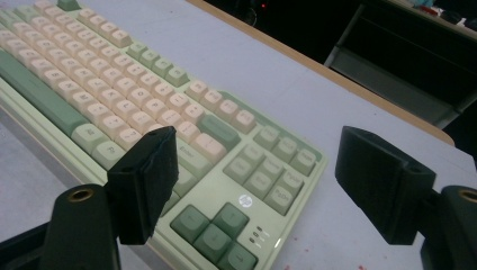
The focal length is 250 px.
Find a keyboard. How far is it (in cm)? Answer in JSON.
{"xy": [95, 90], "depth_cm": 21.0}
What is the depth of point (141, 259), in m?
0.157
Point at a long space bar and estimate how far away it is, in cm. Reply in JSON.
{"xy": [63, 115], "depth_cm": 18.4}
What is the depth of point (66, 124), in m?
0.180
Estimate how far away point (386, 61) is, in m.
1.421
